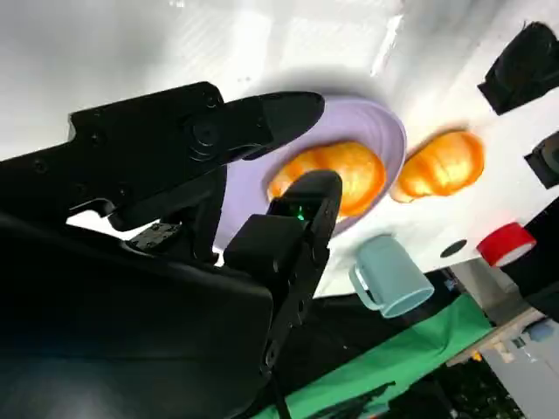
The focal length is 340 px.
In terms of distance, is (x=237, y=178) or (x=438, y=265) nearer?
(x=237, y=178)

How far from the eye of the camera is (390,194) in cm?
37.8

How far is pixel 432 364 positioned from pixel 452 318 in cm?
18.2

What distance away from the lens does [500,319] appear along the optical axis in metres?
1.785

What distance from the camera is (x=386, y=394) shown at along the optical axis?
1233mm

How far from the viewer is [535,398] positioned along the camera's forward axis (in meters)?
2.024

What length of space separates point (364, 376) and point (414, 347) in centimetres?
17.7

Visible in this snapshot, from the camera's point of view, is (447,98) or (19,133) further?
(447,98)

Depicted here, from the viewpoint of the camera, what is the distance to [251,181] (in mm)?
294

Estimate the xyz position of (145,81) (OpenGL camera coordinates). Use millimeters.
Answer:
(-79, 78, -201)

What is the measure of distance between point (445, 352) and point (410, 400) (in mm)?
1112

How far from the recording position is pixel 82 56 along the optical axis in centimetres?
17.9

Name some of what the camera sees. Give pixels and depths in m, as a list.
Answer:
- table bread (442, 166): 0.334 m
- plate (384, 131): 0.295 m

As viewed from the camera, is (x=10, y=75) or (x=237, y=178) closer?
(x=10, y=75)

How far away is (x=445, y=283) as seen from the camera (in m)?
1.100

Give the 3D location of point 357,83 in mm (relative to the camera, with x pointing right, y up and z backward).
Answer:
(59, 99, -260)

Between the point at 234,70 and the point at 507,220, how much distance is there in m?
0.629

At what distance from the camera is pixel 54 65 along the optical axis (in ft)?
0.583
